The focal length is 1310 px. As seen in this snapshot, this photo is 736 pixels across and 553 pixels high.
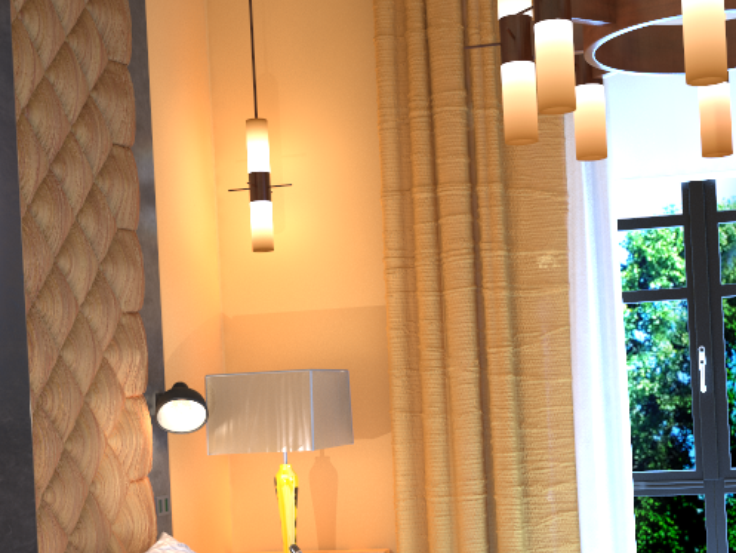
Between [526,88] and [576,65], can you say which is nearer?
[526,88]

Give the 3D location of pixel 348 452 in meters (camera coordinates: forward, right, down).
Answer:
(5.43, -0.08, 0.73)

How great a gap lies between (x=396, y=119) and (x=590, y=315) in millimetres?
1097

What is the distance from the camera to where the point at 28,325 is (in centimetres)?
399

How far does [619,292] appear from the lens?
5.10 m

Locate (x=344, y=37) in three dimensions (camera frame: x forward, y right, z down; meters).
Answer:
(5.57, -0.10, -0.98)

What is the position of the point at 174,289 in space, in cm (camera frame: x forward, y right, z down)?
(519, -76, 6)

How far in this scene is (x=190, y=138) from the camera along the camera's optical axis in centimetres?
548

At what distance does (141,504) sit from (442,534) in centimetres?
122

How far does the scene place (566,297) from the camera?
16.6 ft

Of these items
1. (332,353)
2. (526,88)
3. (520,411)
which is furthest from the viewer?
(332,353)

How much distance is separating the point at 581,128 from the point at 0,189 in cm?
222

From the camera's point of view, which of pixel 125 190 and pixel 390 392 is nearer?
pixel 125 190

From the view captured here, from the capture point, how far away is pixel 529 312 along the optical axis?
5104 mm

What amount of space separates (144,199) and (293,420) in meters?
0.98

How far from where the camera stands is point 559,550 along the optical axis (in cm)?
502

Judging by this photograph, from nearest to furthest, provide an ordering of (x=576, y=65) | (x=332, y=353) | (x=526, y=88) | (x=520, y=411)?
(x=526, y=88)
(x=576, y=65)
(x=520, y=411)
(x=332, y=353)

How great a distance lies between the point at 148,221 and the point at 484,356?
1.39 metres

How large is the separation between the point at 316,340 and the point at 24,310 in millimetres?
3767

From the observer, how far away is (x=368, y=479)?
17.7ft

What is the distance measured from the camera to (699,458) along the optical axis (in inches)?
207

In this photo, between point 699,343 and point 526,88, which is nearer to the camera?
point 526,88

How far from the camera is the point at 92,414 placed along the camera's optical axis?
169 inches
